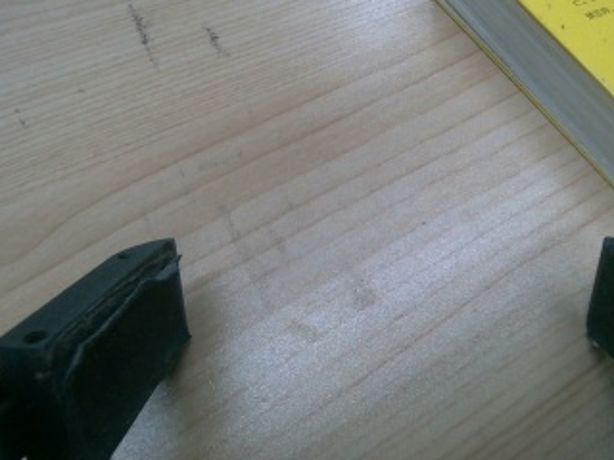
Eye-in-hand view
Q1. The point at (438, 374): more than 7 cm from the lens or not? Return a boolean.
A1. true

